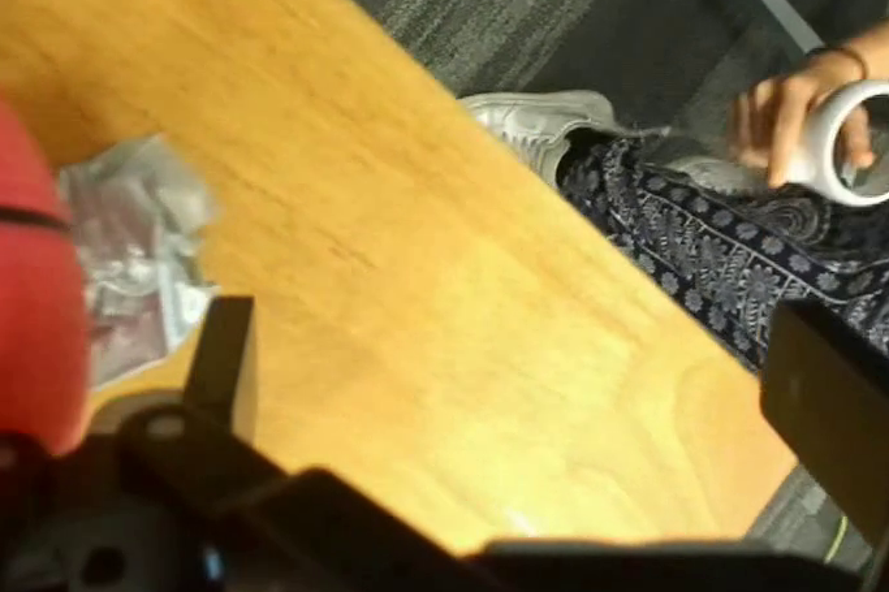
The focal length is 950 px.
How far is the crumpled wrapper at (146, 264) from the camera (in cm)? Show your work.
True size ≈ 4.7 cm
Opposite edges: (126, 142), (163, 359)
Size in the image = √((163 - 126)² + (359 - 142)²) = 220 px
Depth = focal length · true size / size in the image = 950 · 4.7 / 220 = 20.3 cm
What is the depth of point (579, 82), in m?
1.386
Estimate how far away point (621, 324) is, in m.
0.292
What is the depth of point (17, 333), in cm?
12.0
